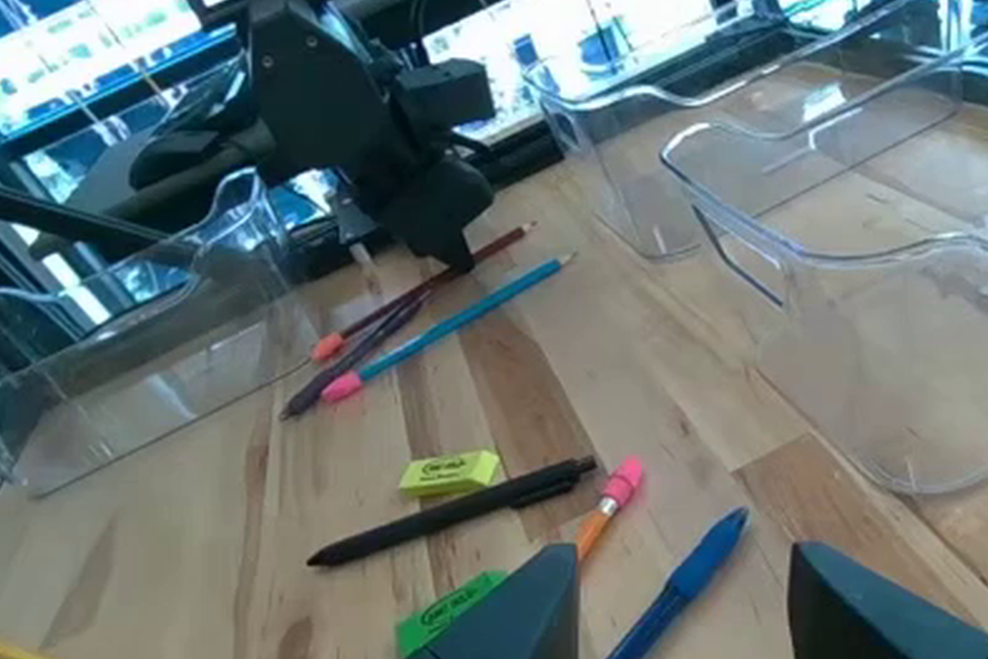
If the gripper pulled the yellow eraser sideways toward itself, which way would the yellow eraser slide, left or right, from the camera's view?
right
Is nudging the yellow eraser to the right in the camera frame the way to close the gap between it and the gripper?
yes
